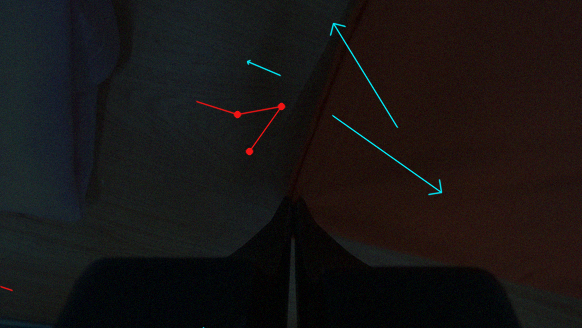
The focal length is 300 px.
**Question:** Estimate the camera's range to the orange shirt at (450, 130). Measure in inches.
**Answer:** 6.2 inches

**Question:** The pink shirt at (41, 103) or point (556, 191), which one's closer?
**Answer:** the pink shirt at (41, 103)

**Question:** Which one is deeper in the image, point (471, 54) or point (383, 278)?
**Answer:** point (471, 54)

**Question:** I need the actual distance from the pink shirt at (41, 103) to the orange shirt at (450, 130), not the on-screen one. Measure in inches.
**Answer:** 7.1 inches

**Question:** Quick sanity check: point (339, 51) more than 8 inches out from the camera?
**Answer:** no

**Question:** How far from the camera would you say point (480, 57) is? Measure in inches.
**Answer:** 5.6 inches

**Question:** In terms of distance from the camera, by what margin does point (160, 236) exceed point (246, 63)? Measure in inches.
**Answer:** 1.5 inches

